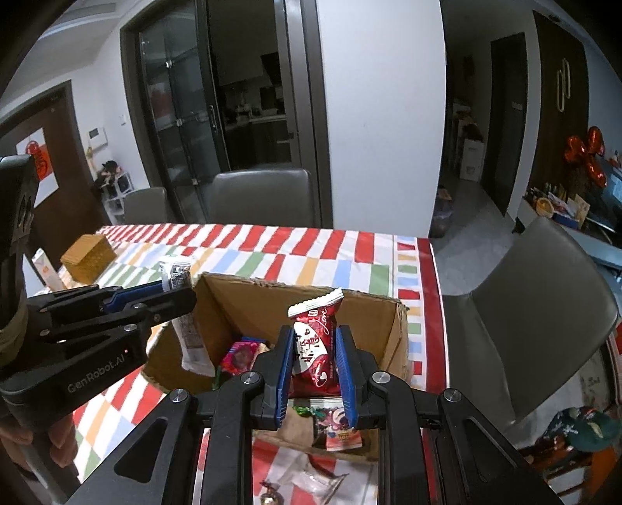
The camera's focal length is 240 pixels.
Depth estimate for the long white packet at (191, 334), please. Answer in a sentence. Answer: Seen from the camera, the long white packet at (191, 334) lies at a depth of 6.4 inches.
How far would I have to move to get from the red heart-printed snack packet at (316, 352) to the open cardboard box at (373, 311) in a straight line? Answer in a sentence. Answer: Taking depth into account, the red heart-printed snack packet at (316, 352) and the open cardboard box at (373, 311) are 5.3 inches apart.
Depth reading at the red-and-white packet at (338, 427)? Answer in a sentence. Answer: From the viewpoint of this photo, the red-and-white packet at (338, 427) is 9.5 inches away.
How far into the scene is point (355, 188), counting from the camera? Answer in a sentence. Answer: The estimated depth of point (355, 188) from the camera is 50.1 inches.
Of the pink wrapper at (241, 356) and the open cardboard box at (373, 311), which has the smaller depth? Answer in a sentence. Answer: Of the pink wrapper at (241, 356) and the open cardboard box at (373, 311), nearest the camera position is the open cardboard box.
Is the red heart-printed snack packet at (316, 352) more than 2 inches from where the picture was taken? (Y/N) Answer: Y
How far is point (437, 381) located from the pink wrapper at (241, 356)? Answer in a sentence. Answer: In the real scene, point (437, 381) and the pink wrapper at (241, 356) are separated by 10.9 inches, point to point.
